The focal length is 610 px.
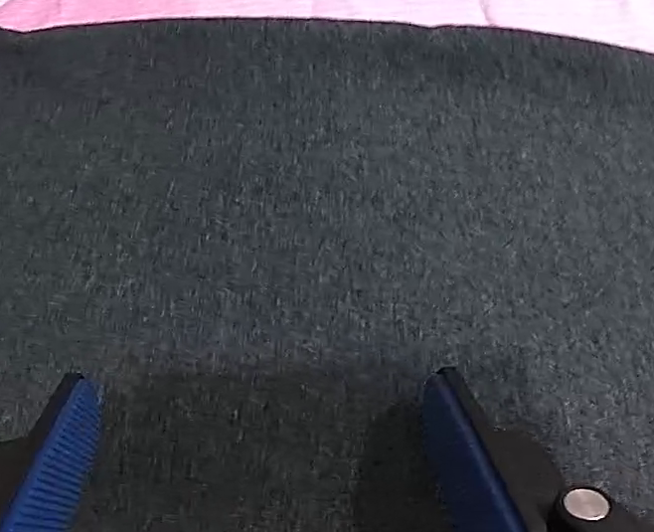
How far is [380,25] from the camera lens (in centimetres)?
19.4

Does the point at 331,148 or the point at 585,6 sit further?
the point at 585,6

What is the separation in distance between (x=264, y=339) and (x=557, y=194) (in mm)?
90

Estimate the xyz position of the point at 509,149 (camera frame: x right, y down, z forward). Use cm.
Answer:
(5.4, -3.3, 17.3)

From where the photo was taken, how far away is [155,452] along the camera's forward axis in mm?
127

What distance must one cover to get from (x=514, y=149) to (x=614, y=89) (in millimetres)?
46

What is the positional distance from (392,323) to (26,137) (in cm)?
13.8

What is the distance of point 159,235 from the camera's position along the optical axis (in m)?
0.161

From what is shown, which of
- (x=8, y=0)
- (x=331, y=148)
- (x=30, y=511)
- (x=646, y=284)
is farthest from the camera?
(x=8, y=0)

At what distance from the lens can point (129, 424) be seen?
131mm

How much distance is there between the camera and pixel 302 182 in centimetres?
16.8

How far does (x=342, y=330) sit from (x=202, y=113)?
0.087 m

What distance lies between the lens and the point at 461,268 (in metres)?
0.151

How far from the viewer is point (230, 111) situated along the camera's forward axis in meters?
0.185

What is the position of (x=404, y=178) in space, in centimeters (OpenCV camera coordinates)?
(2.1, -2.4, 16.8)

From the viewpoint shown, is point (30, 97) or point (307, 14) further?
point (307, 14)

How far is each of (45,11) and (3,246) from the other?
16.5 cm

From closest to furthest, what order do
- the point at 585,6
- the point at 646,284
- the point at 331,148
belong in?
1. the point at 646,284
2. the point at 331,148
3. the point at 585,6

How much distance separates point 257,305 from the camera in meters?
0.147

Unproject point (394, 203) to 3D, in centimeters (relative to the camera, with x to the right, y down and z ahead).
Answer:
(1.8, -1.7, 16.3)

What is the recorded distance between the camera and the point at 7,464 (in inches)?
3.22

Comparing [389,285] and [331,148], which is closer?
[389,285]

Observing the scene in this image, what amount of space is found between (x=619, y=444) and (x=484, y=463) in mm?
52
